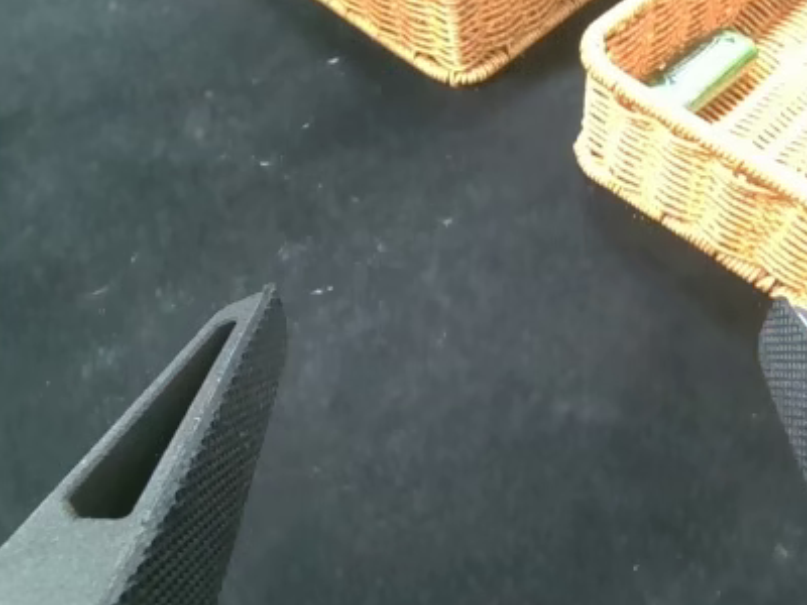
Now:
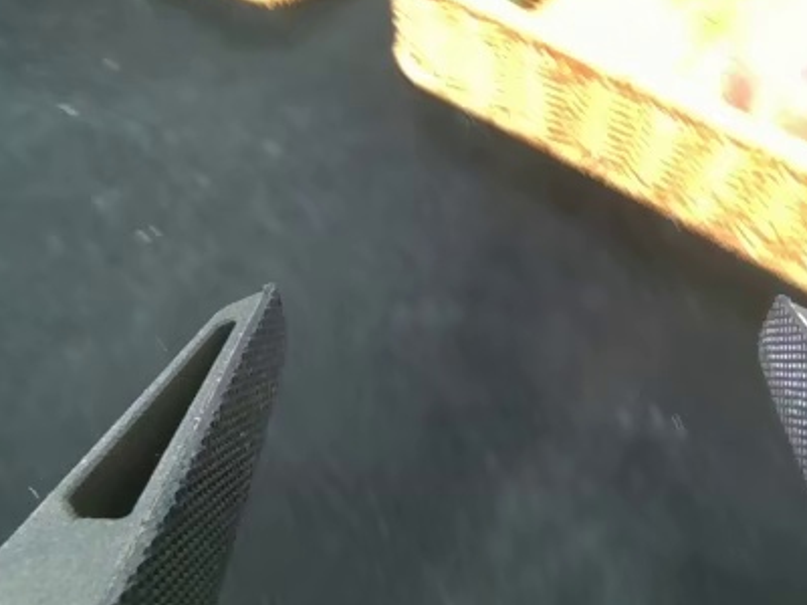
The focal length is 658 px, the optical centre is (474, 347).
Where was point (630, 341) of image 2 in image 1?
[790, 470]
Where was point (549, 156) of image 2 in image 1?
[722, 266]
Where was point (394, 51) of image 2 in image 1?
[575, 145]
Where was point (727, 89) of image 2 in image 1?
out of view
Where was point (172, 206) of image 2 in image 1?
[350, 267]
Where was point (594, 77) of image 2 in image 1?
[789, 204]
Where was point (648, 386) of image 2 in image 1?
[806, 520]
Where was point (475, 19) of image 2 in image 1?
[672, 132]
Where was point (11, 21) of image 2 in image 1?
[225, 77]
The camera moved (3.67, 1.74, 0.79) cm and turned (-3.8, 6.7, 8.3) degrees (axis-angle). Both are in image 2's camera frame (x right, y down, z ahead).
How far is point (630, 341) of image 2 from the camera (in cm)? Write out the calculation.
Match in image 1: (790, 470)
Lens distortion: small
Corrected for the turn = (790, 470) rotated by (3.8, -6.7, -8.3) degrees = (708, 382)
Parallax in x = 708 - 630 = 78 px
Pixels from centre = 708 - 474 = 234 px
Depth = (focal length · move right - pixels from centre · move ahead) / parallax = (658 · 3.67 - 234 · 0.79) / 78 = (2414.86 - 184.86) / 78 = 2230 / 78 = 28.6 cm
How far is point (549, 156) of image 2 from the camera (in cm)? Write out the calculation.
Match in image 1: (722, 266)
Lens distortion: small
Corrected for the turn = (722, 266) rotated by (3.8, -6.7, -8.3) degrees = (623, 196)
Parallax in x = 623 - 549 = 74 px
Pixels from centre = 623 - 474 = 149 px
Depth = (focal length · move right - pixels from centre · move ahead) / parallax = (658 · 3.67 - 149 · 0.79) / 74 = (2414.86 - 117.71) / 74 = 2297.15 / 74 = 31.0 cm
